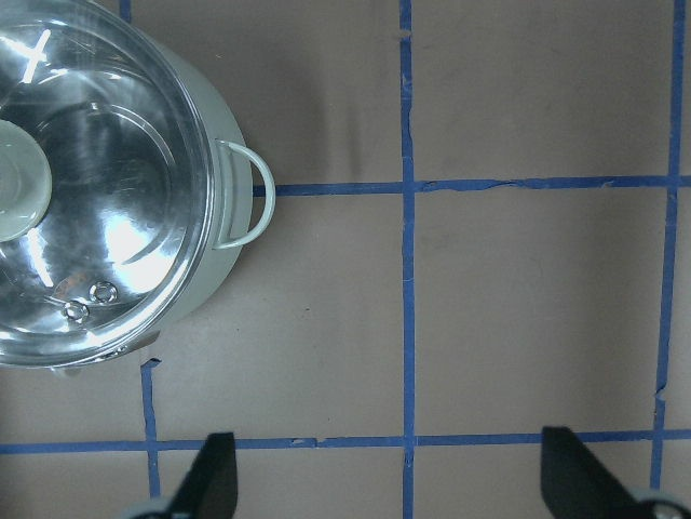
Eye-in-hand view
The lid at (104,140), relative to the gripper: left side or right side?
Answer:
left
What's the left-right separation from the fingertips to the pot handle at (270,186) in centimetres? Leave out the unit. Positive means right.
Answer:
-6.4
How far forward along the gripper's axis does the pot handle at (270,186) sit relative to the gripper's fingertips in centimetres? Leave out the unit.
Answer:
18.3
Quick one: depth of the lid at (104,140) in centimetres? Leave out the unit.
Answer:
40.7
